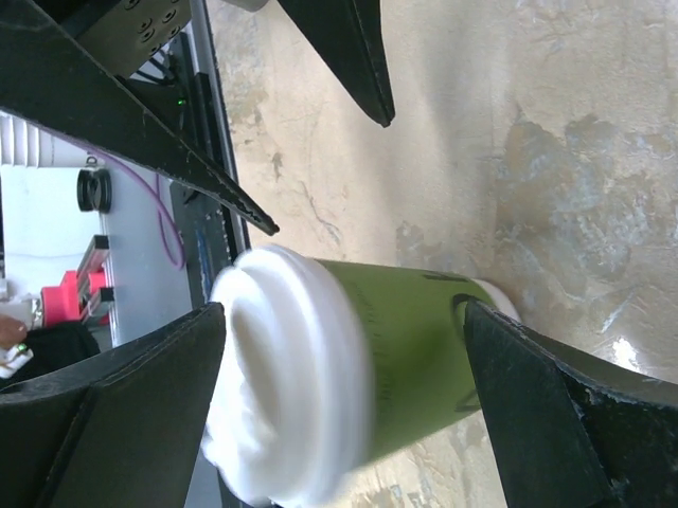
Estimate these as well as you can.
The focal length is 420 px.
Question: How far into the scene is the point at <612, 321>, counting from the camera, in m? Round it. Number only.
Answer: 0.16

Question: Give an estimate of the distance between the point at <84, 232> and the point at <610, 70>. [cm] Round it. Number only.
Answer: 245

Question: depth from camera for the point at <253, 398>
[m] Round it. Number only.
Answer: 0.13

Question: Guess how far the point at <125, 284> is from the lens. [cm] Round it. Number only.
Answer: 74

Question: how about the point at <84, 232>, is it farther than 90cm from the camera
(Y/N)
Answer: Y.

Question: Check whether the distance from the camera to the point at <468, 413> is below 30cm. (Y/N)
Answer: Y.

